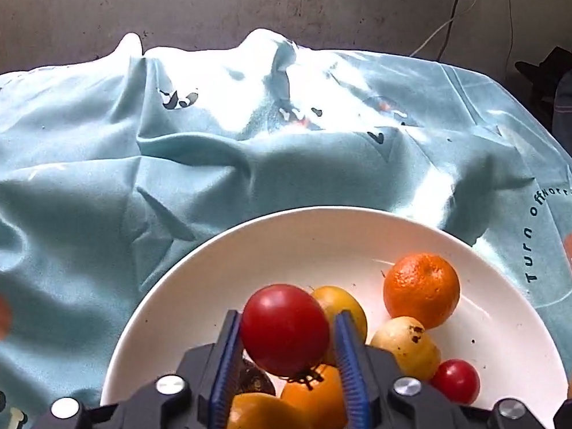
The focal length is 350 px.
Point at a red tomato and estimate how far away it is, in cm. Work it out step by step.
Location: (284, 329)
Opposite edges: (241, 331), (330, 331)
Size in the image = 330 - 241 = 89 px
Real size ~ 2.8 cm
Depth = focal length * real size / size in the image = 350 * 2.8 / 89 = 11.0 cm
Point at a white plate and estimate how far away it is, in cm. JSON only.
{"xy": [345, 233], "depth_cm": 21.8}
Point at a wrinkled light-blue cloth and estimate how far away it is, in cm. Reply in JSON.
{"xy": [56, 187], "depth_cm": 19.3}
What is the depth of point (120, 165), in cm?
22.1
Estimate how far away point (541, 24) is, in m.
0.826
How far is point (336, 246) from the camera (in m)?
0.217
